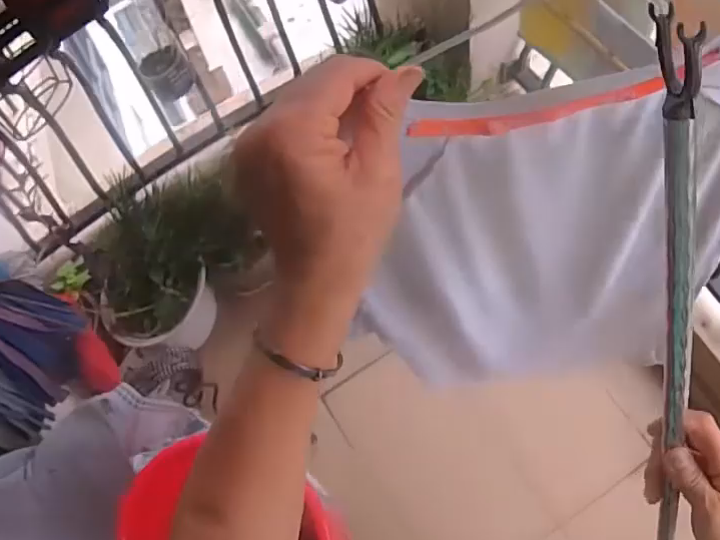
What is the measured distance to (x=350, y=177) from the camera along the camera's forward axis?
0.271m

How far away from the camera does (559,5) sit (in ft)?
2.595

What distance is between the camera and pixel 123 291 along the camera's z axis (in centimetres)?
154.6

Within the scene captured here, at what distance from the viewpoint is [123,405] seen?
39.30 inches

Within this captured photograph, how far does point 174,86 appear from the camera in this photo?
146.6cm
